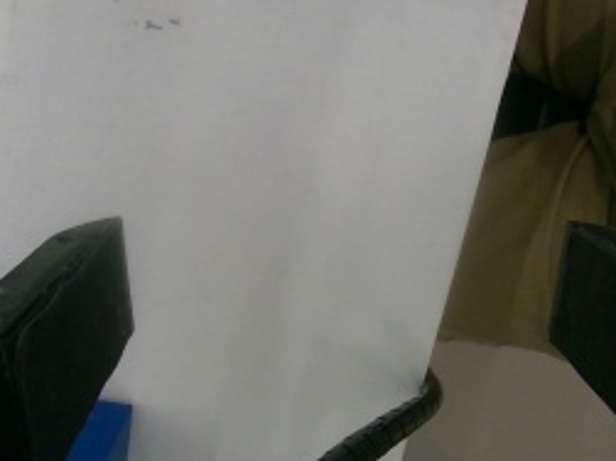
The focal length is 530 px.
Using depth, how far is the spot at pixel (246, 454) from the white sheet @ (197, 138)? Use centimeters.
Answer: 16.2cm.
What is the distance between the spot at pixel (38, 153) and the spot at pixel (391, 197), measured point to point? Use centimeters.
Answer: 16.6cm.
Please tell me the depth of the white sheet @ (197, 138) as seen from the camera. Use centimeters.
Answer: 24.3cm.
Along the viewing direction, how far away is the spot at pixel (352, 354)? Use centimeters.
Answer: 26.9cm.
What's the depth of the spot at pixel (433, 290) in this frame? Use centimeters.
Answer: 26.5cm.
